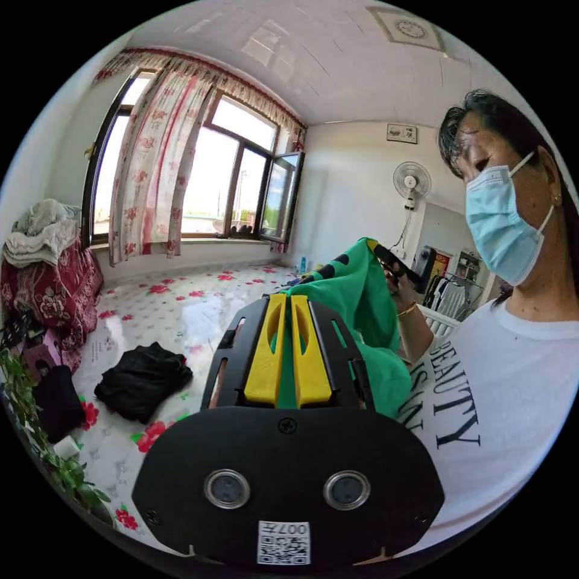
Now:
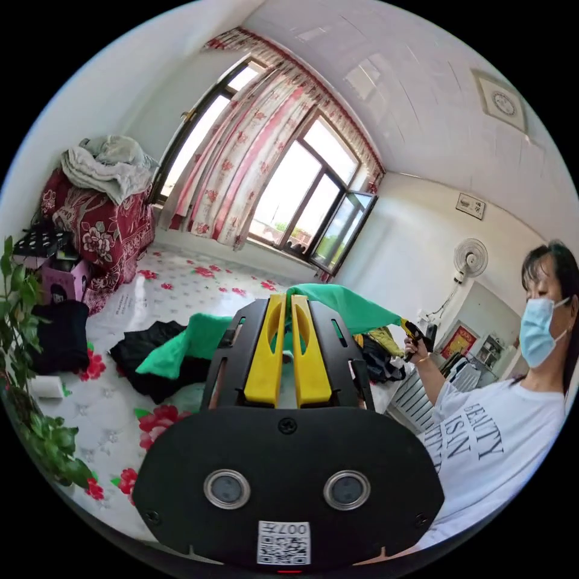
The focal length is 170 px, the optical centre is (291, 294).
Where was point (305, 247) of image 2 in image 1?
[251, 226]
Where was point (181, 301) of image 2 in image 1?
[143, 325]
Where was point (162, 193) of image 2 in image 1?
[96, 232]
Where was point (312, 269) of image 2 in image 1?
[266, 245]
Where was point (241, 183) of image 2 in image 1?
[158, 188]
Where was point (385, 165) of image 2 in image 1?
[305, 120]
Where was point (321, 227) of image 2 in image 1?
[260, 200]
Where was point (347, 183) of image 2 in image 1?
[271, 149]
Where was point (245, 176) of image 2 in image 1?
[160, 180]
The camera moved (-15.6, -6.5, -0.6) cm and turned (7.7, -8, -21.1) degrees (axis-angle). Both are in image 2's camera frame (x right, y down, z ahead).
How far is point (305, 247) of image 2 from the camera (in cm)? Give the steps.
Match in image 1: (251, 226)
Lens distortion: small
Corrected for the turn = (251, 226) rotated by (-7.7, 8, 21.1) degrees = (298, 247)
Disparity in x = 298 - 305 = -7 px, too small to triangulate
Estimated depth: about 305.8 cm
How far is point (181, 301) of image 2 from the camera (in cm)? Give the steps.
Match in image 1: (143, 325)
Lens distortion: too large to triangulate
Estimated depth: about 98.5 cm
